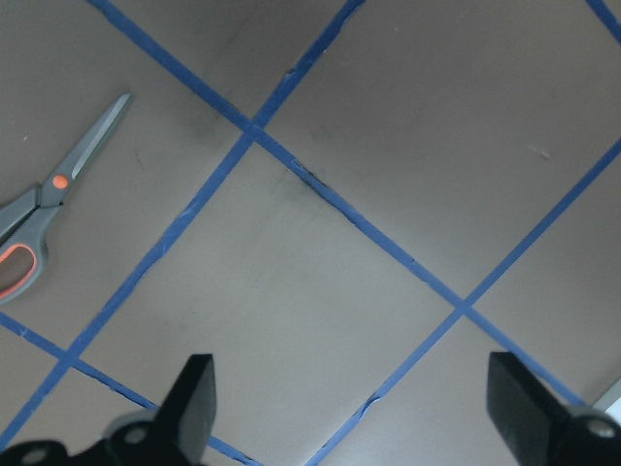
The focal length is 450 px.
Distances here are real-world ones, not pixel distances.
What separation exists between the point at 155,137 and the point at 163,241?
81mm

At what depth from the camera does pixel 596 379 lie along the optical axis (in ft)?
1.464

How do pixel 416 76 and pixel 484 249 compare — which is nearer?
pixel 416 76

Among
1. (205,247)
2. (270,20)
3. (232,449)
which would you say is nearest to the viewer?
(270,20)

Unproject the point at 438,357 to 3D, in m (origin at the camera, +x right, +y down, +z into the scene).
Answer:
(0.111, 0.116, 0.421)

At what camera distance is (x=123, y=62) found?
0.319m

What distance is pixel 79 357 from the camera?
37.9 centimetres

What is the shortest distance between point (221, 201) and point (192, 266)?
6.0cm

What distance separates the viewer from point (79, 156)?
0.332 metres

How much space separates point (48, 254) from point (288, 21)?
0.255 m

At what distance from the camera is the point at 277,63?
1.081ft

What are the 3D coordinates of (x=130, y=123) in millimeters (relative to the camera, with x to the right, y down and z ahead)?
(-138, -80, 332)

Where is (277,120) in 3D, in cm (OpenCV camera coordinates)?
(-3.1, -8.4, 34.2)

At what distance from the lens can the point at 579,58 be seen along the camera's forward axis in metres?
0.348

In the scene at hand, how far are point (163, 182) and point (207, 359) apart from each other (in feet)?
0.792

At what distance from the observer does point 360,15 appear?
0.325 metres

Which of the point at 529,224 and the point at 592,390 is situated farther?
the point at 592,390

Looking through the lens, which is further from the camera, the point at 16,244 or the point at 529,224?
the point at 529,224

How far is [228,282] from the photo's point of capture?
0.378 meters

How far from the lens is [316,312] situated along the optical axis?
395 millimetres

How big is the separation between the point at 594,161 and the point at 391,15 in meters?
0.208

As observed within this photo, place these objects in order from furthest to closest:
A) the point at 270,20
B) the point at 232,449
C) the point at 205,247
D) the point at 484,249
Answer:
the point at 232,449, the point at 484,249, the point at 205,247, the point at 270,20

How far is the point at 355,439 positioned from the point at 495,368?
1.139 feet
